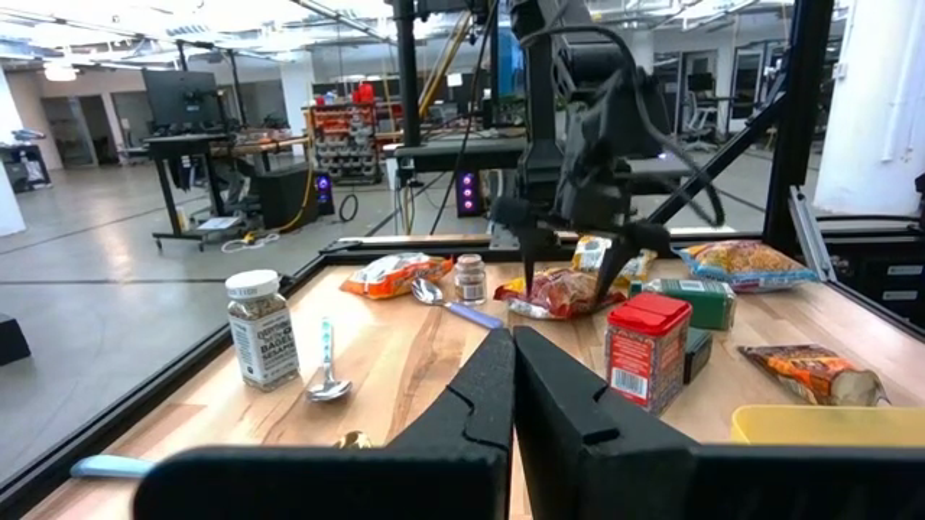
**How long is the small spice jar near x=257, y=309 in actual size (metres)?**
Approximately 0.114 m.

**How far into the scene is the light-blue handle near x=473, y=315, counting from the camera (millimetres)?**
It's about 568 mm away.

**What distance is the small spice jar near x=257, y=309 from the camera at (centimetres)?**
42.7 cm, roughly.

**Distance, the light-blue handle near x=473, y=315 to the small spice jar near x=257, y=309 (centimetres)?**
It's about 24.5 cm.

